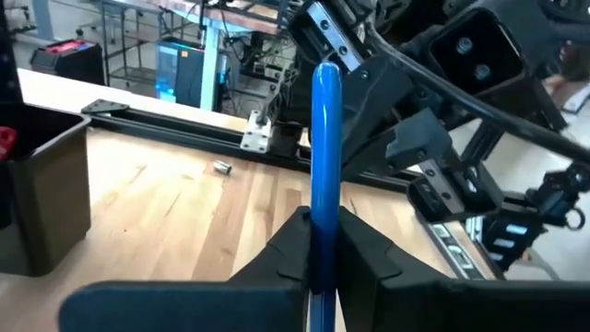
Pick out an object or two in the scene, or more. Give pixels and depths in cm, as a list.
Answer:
- blue-handled hex key [324,138]: 8.6 cm

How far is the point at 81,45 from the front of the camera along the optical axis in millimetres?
2062

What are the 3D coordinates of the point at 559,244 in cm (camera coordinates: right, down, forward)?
(175.7, 51.2, 197.9)

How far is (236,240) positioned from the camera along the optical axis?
0.41 meters

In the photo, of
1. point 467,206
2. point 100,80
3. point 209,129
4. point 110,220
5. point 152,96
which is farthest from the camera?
point 152,96

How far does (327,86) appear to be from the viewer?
0.278ft

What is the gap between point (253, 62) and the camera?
3.32m

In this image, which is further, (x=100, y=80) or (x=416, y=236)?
(x=100, y=80)

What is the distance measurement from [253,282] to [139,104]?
700 mm

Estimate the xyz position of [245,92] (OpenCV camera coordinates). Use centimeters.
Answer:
(-51.2, -75.7, 298.6)

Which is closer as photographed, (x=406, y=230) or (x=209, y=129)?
(x=406, y=230)

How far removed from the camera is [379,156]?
169 mm

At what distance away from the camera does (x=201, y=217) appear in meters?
0.43

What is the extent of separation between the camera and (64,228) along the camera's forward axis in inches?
11.27

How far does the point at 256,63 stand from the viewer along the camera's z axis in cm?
334.3

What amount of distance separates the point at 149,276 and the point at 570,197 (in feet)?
2.61

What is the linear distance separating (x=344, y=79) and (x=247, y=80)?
3257mm

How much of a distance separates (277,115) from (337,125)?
0.46 metres
